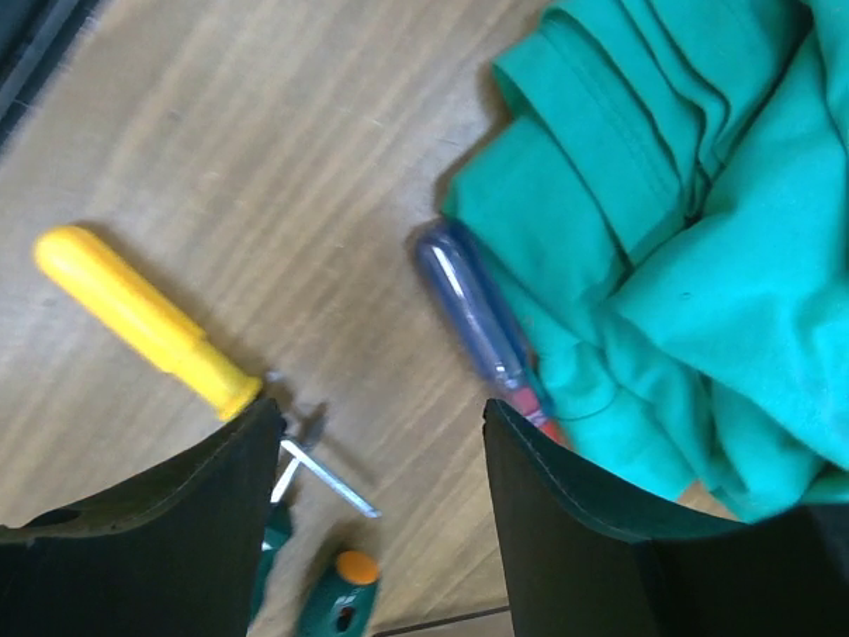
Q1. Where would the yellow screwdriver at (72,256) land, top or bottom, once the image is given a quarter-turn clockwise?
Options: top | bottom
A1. top

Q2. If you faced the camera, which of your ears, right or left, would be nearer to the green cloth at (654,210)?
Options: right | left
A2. left

